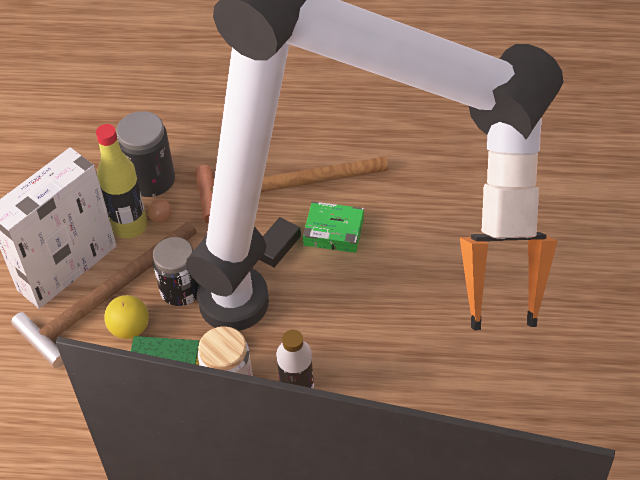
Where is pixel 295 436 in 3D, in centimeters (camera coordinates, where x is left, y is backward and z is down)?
(2.7, -132.7, 21.5)

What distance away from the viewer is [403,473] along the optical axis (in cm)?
133.2

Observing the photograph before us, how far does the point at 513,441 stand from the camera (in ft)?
3.992

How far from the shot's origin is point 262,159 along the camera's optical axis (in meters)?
1.578

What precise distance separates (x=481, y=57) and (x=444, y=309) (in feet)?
1.860

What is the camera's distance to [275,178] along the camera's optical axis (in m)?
2.057

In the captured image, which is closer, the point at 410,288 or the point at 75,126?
the point at 410,288

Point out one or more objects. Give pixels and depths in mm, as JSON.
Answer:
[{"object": "bottle", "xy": [295, 360], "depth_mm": 1745}, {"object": "hammer", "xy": [87, 303], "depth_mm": 1916}]

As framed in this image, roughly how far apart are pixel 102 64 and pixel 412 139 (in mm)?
607

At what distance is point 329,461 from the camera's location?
4.444 feet

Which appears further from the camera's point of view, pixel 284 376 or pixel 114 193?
pixel 114 193

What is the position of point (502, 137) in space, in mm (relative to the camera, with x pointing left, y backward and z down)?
(-224, -1488, -126)

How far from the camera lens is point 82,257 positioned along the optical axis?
6.414 feet

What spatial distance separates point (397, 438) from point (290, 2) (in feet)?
1.586

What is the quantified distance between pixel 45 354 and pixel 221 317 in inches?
10.83

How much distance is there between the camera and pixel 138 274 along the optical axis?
1960mm

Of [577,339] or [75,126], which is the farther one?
[75,126]

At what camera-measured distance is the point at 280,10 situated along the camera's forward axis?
1.315 meters
